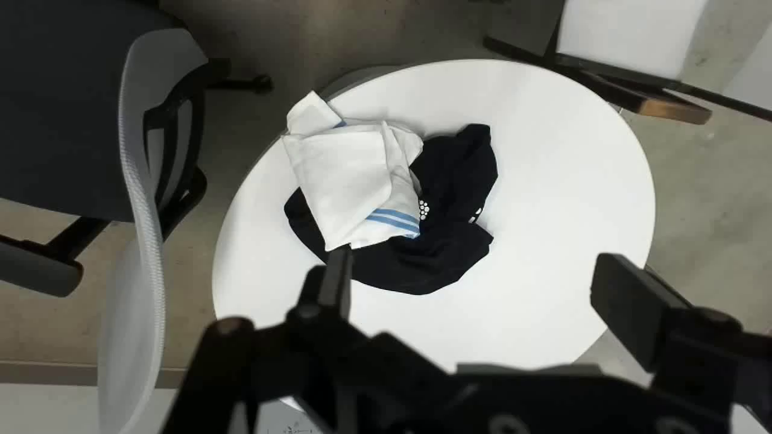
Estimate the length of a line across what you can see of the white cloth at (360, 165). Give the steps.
Actual span ≈ 20.8 cm
Endpoints: (293, 179), (418, 155)
Span in pixels = sqrt((418 - 293)^2 + (179 - 155)^2) = 127 px
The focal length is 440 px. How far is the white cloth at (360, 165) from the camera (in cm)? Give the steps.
Depth = focal length * actual span / span in pixels = 440 * 20.8 / 127 = 72.1 cm
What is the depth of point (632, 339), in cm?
13.6
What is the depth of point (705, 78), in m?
1.57
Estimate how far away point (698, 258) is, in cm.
212.8
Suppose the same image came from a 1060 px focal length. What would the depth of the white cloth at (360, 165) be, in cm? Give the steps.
Depth = focal length * actual span / span in pixels = 1060 * 20.8 / 127 = 173.6 cm
